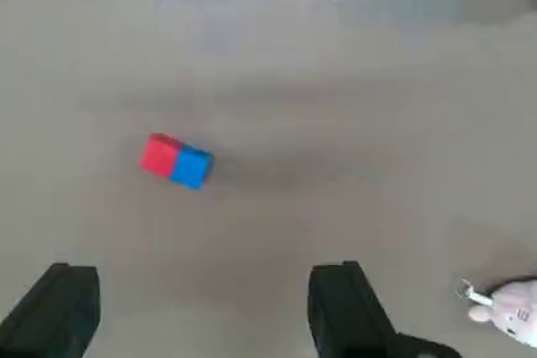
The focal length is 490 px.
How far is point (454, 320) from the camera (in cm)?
62.5
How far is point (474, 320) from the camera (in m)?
0.625
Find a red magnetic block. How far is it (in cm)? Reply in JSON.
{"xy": [160, 154], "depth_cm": 53.9}
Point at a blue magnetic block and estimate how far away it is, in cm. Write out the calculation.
Position in the image: (190, 168)
Edges: (186, 186), (198, 150)
Size in the image = √((198 - 186)² + (186 - 150)²) = 38 px
True size ≈ 4.2 cm
Depth = focal length × true size / size in the image = 490 × 4.2 / 38 = 54.2 cm
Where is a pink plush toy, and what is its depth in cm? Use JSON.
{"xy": [535, 312], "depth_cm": 55.6}
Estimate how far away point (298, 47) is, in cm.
55.2
